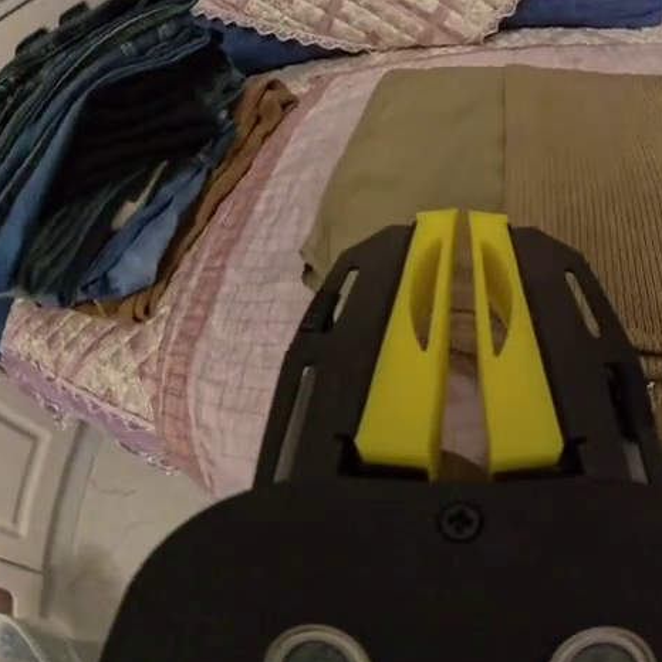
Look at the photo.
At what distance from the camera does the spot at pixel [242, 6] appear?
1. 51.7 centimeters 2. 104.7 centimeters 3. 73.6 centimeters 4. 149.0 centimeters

2

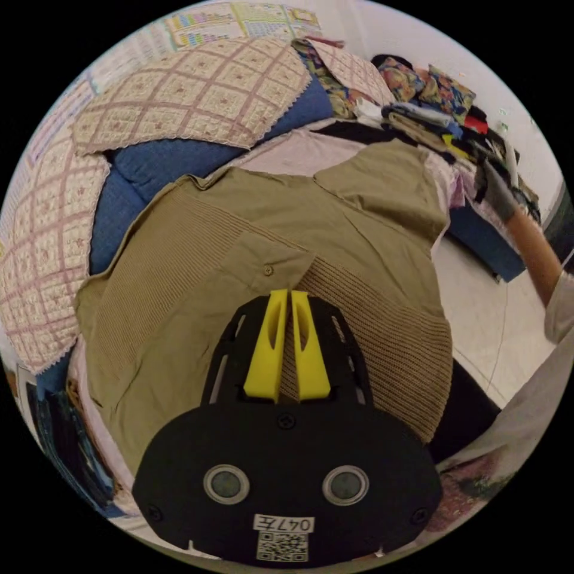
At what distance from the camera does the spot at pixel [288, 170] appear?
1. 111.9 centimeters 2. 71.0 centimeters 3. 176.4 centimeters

2

